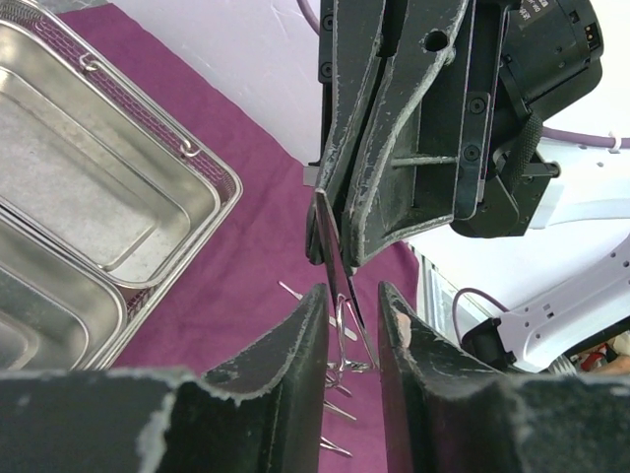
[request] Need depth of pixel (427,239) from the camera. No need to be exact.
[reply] about 32 in
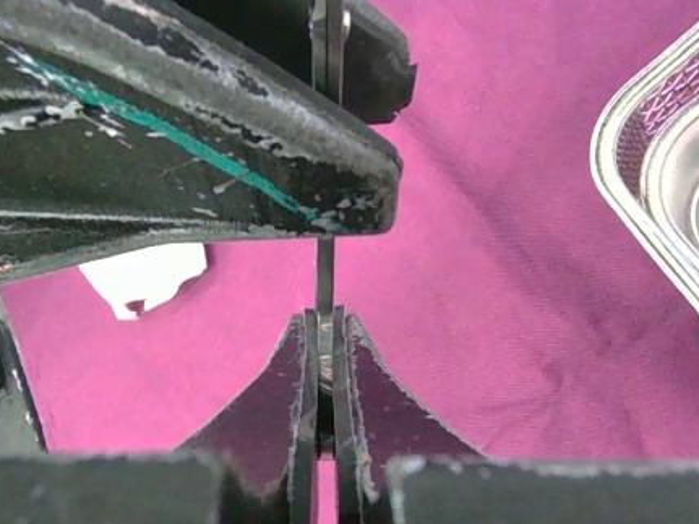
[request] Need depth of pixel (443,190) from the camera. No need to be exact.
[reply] about 13 in
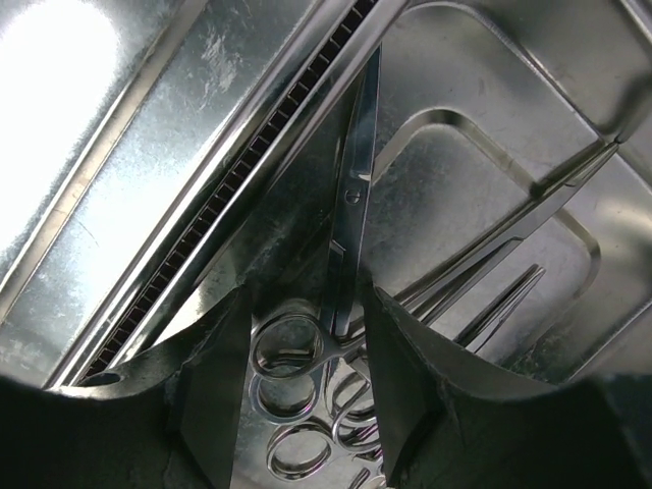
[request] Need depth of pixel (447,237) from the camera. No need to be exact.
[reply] about 6 in
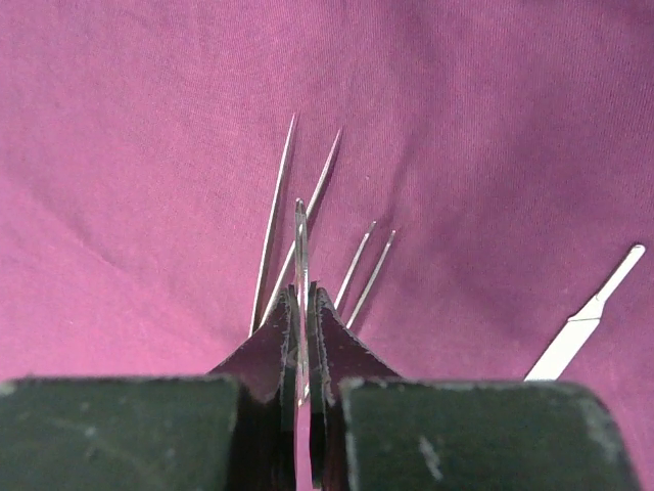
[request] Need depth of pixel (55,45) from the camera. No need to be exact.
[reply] about 7 in
